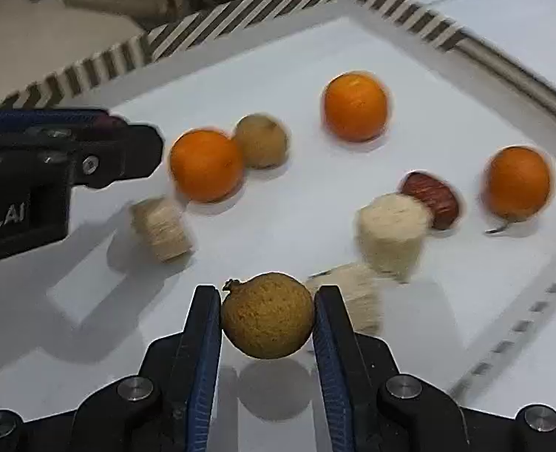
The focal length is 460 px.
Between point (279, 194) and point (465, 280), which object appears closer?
point (465, 280)

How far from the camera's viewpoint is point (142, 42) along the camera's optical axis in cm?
22.5

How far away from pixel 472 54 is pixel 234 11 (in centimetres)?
14.0

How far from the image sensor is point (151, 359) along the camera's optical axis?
0.09m

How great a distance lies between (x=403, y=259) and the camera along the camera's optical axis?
0.17 m

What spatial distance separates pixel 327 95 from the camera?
0.21 meters

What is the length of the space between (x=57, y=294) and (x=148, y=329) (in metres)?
0.04

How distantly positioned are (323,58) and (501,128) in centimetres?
11.5

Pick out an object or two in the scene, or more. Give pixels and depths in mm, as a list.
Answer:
- rough tan fruit [267, 314]: 111 mm

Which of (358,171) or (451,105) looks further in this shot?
(451,105)

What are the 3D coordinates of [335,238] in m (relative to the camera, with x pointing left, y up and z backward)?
(-0.024, -0.005, -0.188)

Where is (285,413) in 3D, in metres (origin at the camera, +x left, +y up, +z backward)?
(-0.003, -0.064, -0.146)

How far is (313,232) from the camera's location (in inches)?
7.49

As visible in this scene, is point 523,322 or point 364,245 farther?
point 364,245

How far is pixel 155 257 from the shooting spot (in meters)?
0.18

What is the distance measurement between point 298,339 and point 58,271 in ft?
0.39

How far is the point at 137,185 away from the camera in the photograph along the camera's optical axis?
0.682 ft

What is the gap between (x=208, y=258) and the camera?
0.18m
